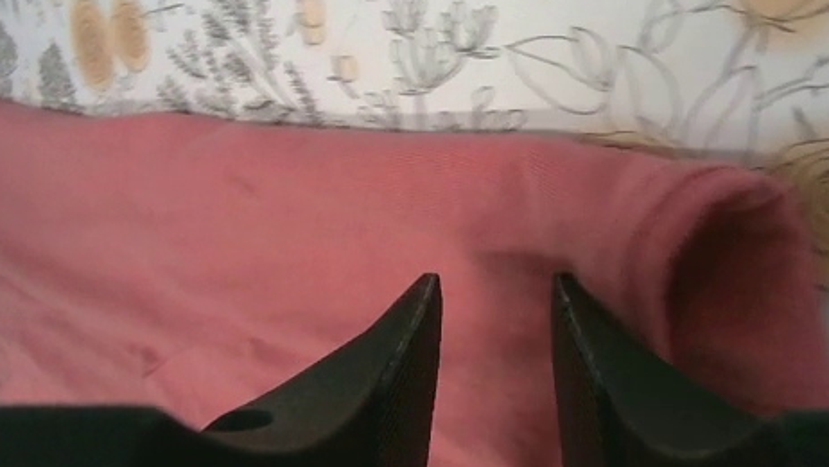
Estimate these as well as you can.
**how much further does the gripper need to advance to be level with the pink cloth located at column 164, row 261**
About 3.2 inches.

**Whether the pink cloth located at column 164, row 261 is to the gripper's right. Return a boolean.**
False

